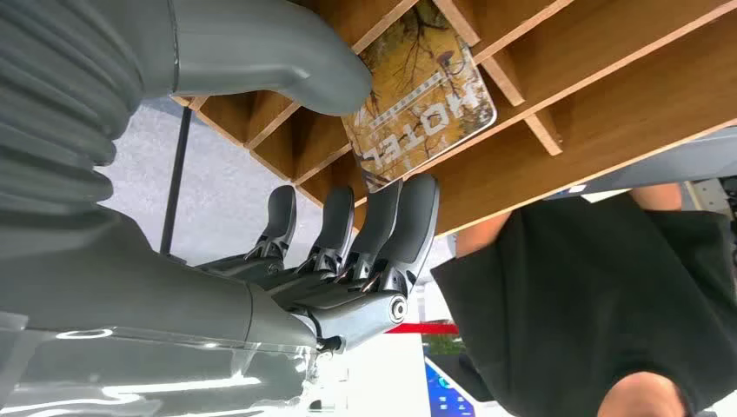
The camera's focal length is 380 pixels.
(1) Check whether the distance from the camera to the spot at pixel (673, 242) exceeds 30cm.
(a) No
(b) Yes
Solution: b
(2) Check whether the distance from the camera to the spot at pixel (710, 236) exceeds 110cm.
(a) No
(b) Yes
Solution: a
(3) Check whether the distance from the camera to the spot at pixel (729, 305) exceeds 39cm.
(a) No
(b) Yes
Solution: b
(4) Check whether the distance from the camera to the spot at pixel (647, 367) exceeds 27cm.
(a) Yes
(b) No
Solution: a
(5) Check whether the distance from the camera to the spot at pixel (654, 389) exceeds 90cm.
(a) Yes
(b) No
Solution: b
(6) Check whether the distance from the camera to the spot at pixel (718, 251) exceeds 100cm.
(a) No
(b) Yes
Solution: a
